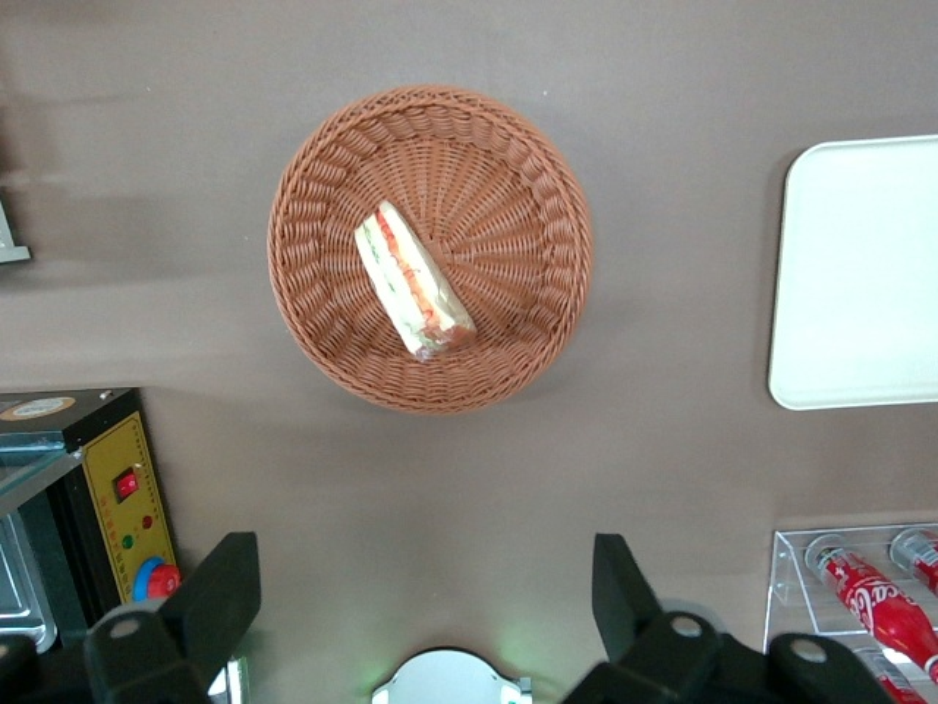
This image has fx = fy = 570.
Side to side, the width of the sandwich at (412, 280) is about 5.7 cm.
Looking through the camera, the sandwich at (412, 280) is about 48.1 cm away.
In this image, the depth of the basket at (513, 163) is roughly 51.9 cm.
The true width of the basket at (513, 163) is 29.6 cm.
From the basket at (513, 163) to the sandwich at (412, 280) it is 14.8 cm.
